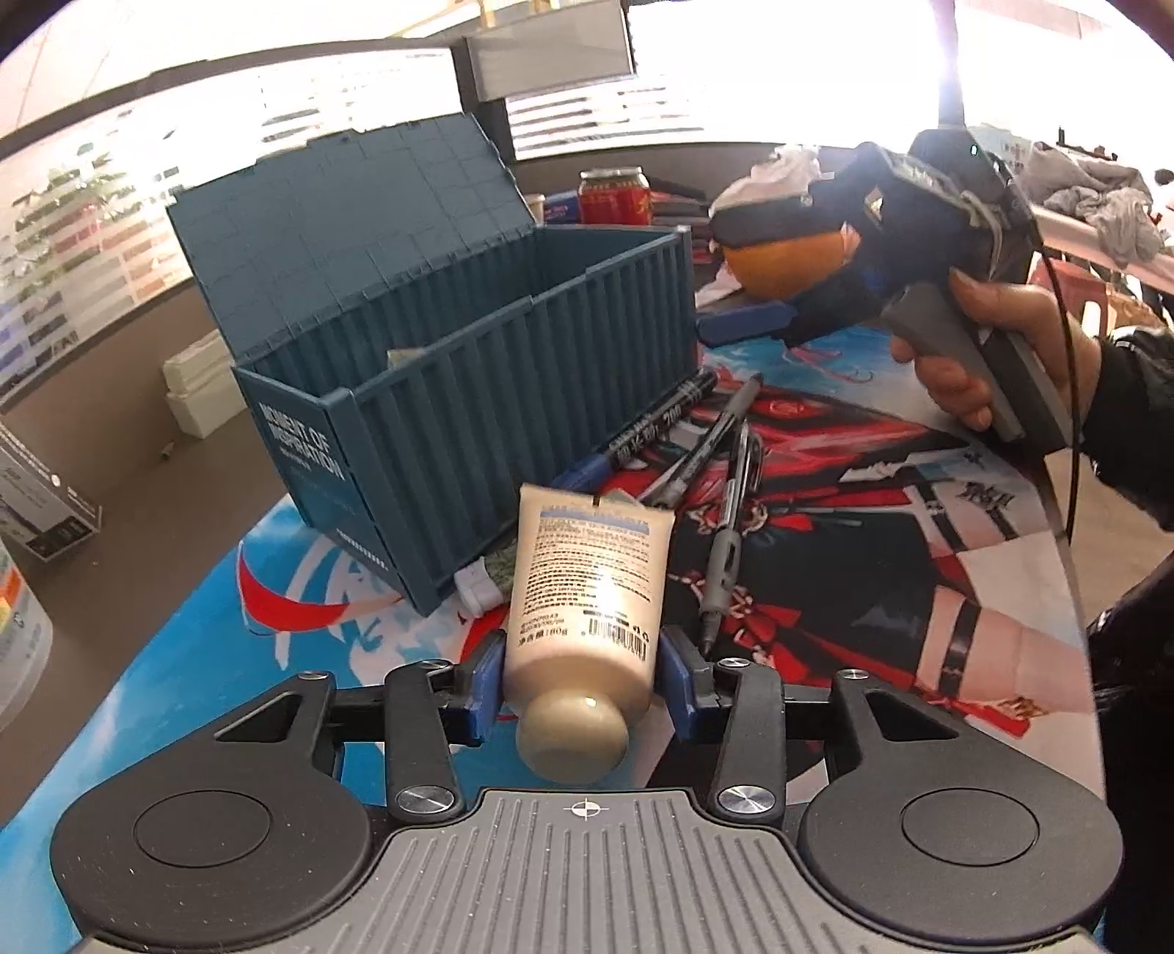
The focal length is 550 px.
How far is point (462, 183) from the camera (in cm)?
28.6
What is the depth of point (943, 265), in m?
0.20
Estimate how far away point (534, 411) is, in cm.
21.8
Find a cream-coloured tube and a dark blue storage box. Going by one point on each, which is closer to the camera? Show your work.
Cream-coloured tube: at (593, 561), depth ~ 13.1 cm
Dark blue storage box: at (352, 246), depth ~ 24.1 cm
Depths: 13.1 < 24.1
Answer: cream-coloured tube
